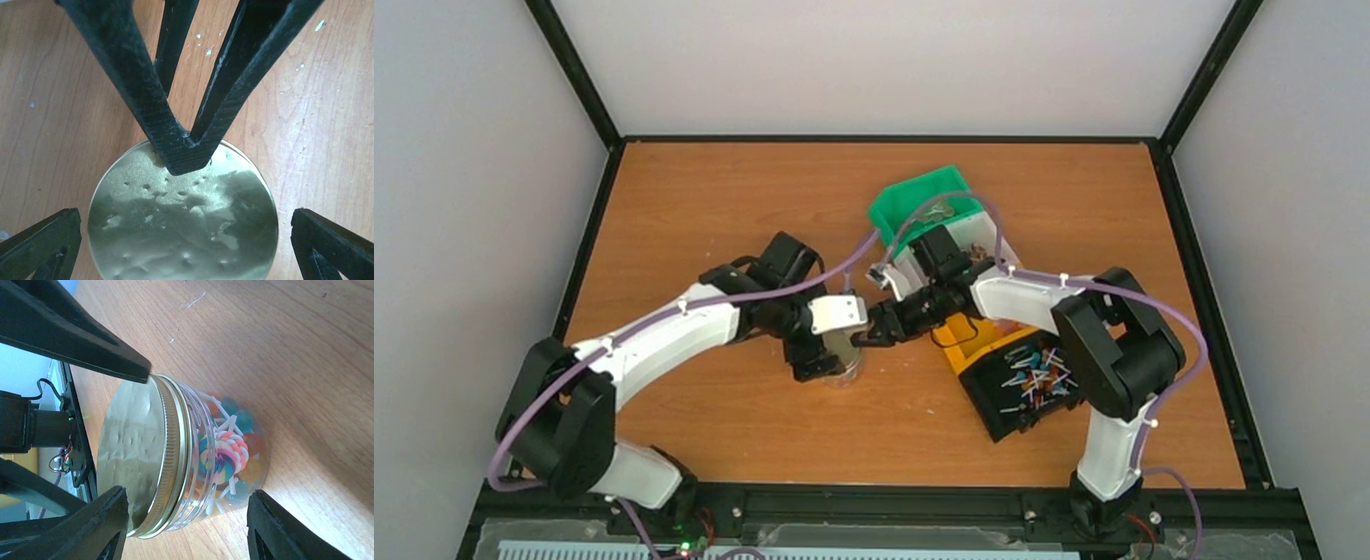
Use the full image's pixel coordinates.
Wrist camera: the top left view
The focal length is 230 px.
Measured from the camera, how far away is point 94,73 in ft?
0.59

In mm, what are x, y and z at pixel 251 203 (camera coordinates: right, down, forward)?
(28, 26, 96)

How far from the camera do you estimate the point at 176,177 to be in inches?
3.83

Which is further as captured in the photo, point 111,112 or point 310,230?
point 111,112

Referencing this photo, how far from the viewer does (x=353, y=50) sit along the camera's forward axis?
0.18m

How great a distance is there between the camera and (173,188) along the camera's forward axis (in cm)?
9.7

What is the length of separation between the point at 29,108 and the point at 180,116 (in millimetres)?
119

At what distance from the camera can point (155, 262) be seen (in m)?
0.10

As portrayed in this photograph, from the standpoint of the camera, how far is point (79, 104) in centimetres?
17.7

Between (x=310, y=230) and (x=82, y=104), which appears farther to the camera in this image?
(x=82, y=104)

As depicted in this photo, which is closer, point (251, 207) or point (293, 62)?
point (251, 207)

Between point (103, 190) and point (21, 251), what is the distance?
0.04 metres

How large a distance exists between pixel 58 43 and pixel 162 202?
0.531ft

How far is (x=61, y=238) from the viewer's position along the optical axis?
3.22 inches

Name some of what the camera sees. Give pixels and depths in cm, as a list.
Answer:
- gold lid (187, 227): 9.6 cm

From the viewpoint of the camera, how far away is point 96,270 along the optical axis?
167 millimetres

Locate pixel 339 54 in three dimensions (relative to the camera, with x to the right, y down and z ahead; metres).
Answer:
(0.120, -0.067, 0.176)

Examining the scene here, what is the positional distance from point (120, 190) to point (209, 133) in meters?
0.05
